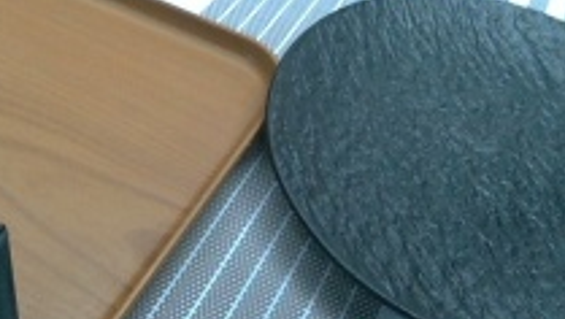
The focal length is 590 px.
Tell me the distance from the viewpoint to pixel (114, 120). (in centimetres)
Approximately 27.0 centimetres.
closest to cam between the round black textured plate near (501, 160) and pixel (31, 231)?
Pixel (31, 231), by the look of it.
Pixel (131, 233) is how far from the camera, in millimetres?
I'd estimate 233 millimetres.
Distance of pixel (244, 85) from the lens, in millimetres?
About 296 millimetres from the camera.
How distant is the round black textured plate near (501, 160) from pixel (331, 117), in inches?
Best guess: 3.2 inches.
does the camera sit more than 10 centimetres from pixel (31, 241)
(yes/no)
yes
